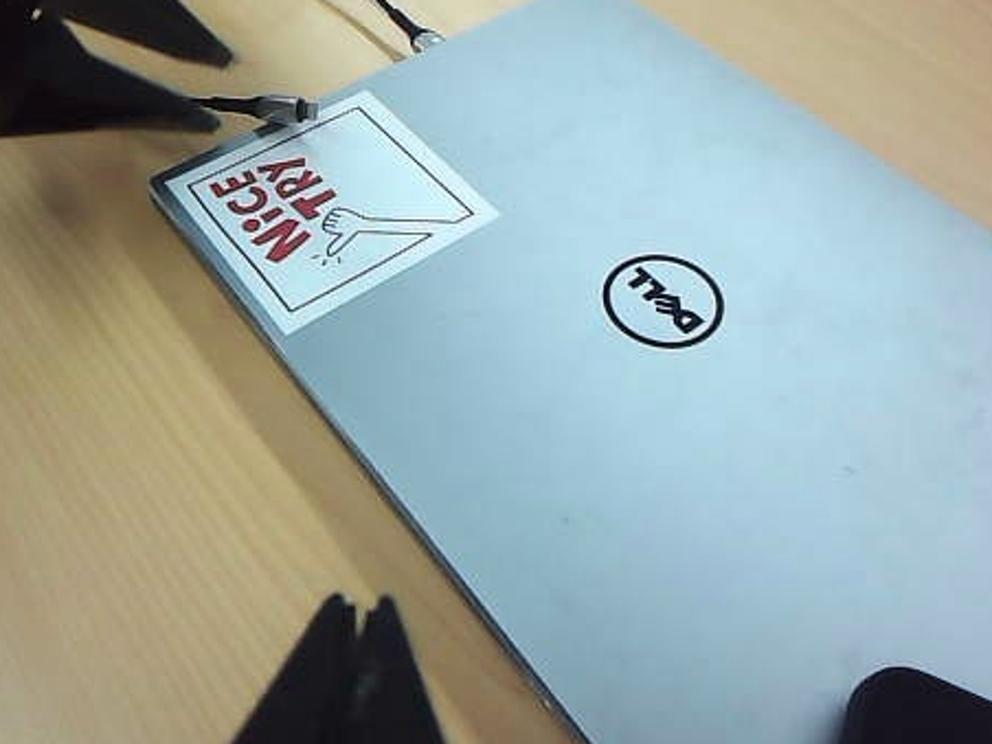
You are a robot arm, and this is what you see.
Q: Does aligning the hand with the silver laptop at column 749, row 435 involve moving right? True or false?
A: True
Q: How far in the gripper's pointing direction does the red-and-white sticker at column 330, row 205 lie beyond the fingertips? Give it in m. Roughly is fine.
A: 0.26
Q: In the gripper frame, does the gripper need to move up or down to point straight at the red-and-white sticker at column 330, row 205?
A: down
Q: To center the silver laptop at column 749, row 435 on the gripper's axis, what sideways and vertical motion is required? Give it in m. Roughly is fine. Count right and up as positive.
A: [0.09, -0.12]
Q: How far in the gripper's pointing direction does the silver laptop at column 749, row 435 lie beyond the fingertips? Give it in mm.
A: 167
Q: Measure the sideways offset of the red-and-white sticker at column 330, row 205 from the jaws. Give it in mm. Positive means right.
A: -43
